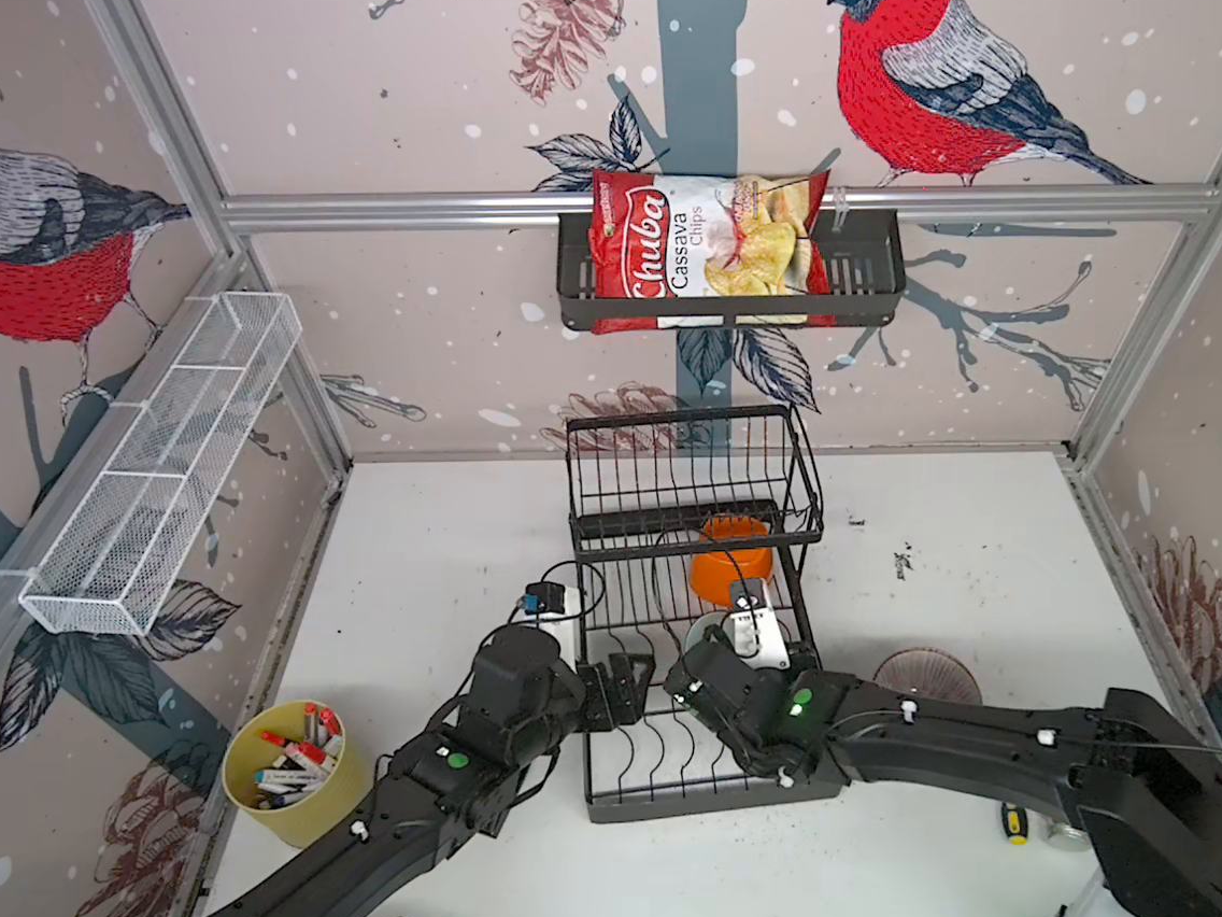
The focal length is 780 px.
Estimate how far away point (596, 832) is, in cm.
86.6
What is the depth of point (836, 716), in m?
0.594
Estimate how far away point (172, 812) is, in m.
0.875
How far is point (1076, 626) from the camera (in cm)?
103.2
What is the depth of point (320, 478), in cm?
125.7
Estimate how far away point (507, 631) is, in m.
0.657
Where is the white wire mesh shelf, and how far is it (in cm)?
(221, 367), 89.7 cm
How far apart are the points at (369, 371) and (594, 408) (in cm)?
33.5
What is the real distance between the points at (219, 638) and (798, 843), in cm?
73.9
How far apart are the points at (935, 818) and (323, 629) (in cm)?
79.7
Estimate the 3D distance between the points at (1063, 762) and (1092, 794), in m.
0.028
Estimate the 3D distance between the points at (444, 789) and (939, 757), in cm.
35.6
